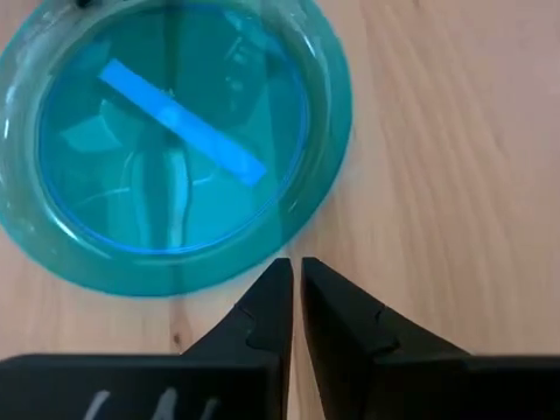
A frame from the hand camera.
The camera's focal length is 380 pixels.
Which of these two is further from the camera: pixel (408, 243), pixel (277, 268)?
pixel (408, 243)
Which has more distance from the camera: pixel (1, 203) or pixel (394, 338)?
pixel (1, 203)
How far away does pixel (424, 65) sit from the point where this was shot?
7.3 inches
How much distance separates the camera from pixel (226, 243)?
6.4 inches
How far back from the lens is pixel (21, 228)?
6.5 inches
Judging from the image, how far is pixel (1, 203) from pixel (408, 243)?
7.3 inches
